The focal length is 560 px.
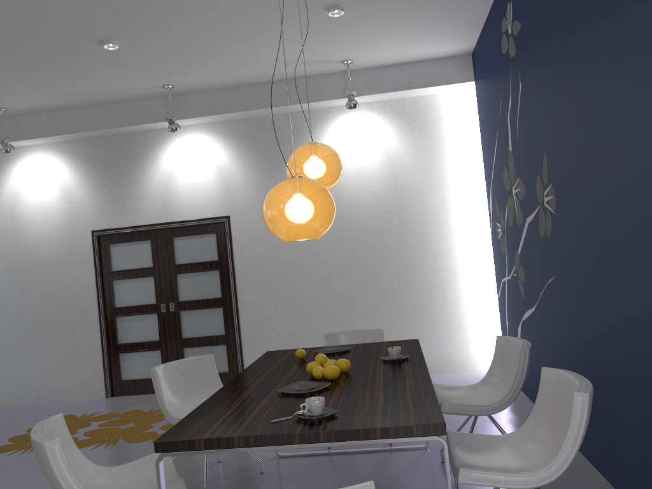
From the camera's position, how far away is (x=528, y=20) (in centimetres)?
389

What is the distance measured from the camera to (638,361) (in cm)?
265

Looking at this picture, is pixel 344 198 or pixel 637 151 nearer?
pixel 637 151

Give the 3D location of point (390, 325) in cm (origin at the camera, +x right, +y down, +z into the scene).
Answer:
(75, 93, 654)

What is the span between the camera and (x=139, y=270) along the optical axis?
692 centimetres

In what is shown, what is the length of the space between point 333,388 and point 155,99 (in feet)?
16.1

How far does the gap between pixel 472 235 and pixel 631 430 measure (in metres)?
3.79

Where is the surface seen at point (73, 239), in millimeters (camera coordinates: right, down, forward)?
(-3128, -59, 6996)

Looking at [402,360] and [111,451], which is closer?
[402,360]

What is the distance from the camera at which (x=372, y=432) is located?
2106 mm

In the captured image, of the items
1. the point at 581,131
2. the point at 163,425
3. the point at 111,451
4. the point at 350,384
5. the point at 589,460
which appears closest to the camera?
the point at 350,384

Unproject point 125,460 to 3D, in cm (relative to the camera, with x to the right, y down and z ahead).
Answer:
(-158, 170, 445)

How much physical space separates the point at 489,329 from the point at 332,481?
3.38 m

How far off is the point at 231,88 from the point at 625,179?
4845mm

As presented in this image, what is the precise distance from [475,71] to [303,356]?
3934 millimetres

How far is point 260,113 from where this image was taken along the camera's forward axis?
6.60 m

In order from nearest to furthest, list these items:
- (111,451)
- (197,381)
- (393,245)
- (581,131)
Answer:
(581,131)
(197,381)
(111,451)
(393,245)

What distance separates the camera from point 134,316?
6.93 metres

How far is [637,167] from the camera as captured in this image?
246 cm

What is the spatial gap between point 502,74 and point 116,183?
15.3ft

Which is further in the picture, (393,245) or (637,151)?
(393,245)

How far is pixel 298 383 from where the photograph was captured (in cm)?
292

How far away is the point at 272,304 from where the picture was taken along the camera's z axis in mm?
6699
